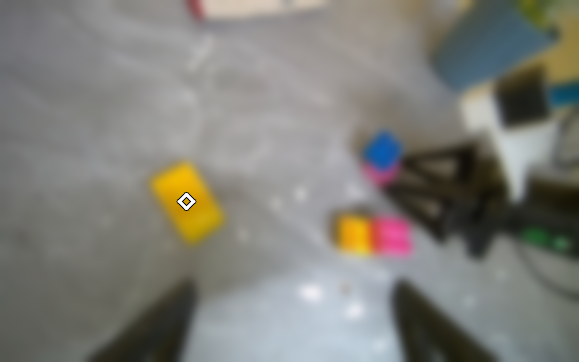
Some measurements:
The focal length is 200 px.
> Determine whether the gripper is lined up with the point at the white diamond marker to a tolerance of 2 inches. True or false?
False
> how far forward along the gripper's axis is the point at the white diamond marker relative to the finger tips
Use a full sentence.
Ignoring sideways offset, the point at the white diamond marker is ahead of the fingertips along the approach axis by 3.0 inches.
